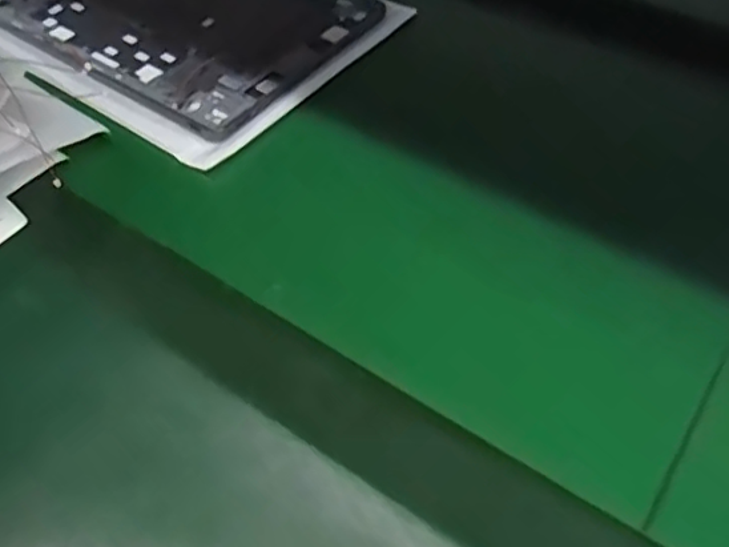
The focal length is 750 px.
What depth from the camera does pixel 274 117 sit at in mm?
423

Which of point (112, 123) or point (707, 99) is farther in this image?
point (707, 99)

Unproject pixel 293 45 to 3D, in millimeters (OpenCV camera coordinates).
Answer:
(-45, -142, 464)

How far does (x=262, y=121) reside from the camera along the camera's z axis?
419 millimetres

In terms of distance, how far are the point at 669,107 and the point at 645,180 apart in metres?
0.051

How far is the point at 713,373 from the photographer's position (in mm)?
333

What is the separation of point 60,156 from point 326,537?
0.236 metres

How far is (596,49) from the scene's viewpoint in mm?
537

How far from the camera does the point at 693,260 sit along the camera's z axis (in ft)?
1.766

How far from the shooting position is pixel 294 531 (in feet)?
0.882

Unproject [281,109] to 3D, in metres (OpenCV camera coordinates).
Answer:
(-0.049, -0.094, 0.427)

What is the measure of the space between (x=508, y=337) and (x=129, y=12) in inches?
12.46

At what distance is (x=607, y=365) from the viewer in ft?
1.156

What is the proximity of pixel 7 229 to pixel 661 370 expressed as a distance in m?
0.306

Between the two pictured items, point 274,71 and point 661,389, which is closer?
point 661,389

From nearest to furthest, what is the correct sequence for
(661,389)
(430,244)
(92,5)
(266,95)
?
(661,389) < (430,244) < (266,95) < (92,5)

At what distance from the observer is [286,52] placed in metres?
0.460

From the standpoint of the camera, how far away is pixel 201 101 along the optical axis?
0.424 metres

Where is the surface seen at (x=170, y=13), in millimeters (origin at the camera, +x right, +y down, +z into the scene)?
(-127, -170, 476)

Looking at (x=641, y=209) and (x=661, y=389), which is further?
(x=641, y=209)

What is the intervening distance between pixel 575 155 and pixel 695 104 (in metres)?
0.086

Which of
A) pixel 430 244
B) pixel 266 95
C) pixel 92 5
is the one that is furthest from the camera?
pixel 92 5
